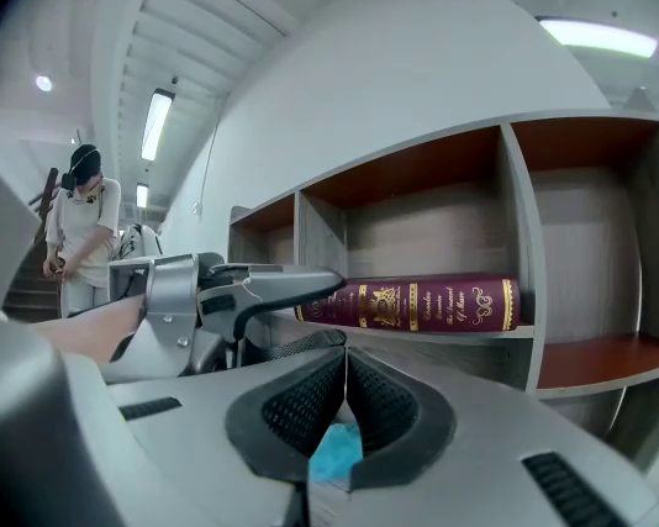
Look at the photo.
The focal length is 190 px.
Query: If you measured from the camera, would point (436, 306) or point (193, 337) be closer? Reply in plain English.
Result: Depth-wise, of point (436, 306) and point (193, 337), the nearer is point (193, 337).
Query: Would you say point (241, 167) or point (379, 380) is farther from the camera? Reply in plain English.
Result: Checking point (241, 167) against point (379, 380), the farther from the camera turns out to be point (241, 167).
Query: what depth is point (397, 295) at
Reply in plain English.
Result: The photo places point (397, 295) at a depth of 15.4 cm.
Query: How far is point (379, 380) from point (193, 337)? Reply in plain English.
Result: In the real scene, point (379, 380) and point (193, 337) are separated by 9.0 cm, point to point.
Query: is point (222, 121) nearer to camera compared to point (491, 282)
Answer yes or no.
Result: No.
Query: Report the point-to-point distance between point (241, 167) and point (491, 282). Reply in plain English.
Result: A straight line from point (241, 167) to point (491, 282) would be 101.9 cm long.
